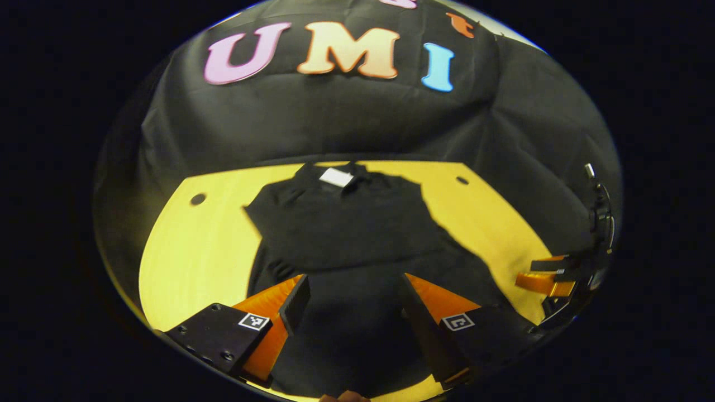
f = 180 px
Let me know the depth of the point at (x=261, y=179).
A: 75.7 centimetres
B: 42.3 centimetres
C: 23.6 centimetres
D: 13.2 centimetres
B
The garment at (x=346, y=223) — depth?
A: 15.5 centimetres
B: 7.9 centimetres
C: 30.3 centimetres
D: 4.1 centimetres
C
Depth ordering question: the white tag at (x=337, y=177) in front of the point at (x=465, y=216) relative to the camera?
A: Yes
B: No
B
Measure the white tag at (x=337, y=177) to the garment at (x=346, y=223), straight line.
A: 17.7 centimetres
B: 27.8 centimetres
A
